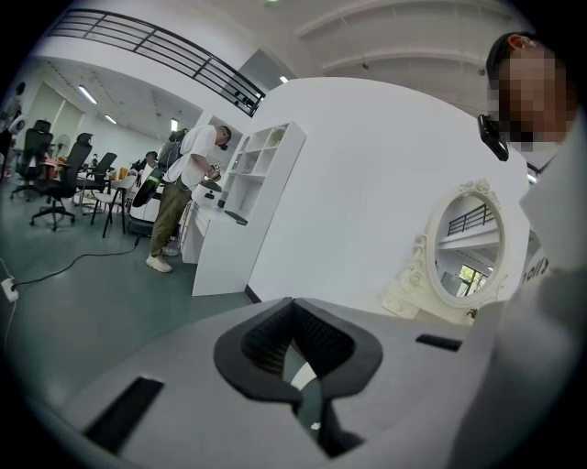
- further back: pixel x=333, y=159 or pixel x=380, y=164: pixel x=333, y=159
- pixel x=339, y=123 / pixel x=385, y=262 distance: 130 centimeters
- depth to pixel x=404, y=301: 48 centimeters
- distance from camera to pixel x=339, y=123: 110 centimeters
